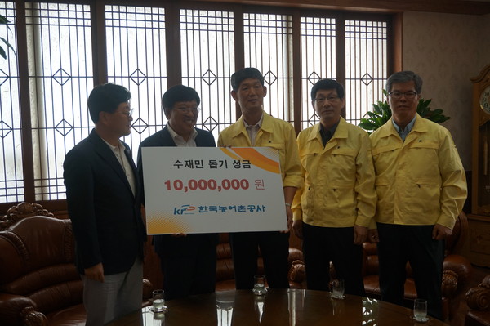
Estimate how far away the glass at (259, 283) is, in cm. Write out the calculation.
Endpoints: (259, 274), (259, 295)
Actual size ≈ 10.7 cm
Apparent size = 295 - 274 = 21 px
Focal length ≈ 540 px
Distance from the camera = focal length · actual size / apparent size = 540 · 10.7 / 21 = 275.1 cm
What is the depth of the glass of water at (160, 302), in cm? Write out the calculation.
Endpoints: (156, 289), (160, 312)
Actual size ≈ 11.0 cm
Apparent size = √((160 - 156)² + (312 - 289)²) = 23 px
Distance from the camera = focal length · actual size / apparent size = 540 · 11.0 / 23 = 258.3 cm
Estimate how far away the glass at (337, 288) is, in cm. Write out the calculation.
Endpoints: (337, 278), (337, 299)
Actual size ≈ 10.0 cm
Apparent size = 299 - 278 = 21 px
Distance from the camera = focal length · actual size / apparent size = 540 · 10.0 / 21 = 257.1 cm
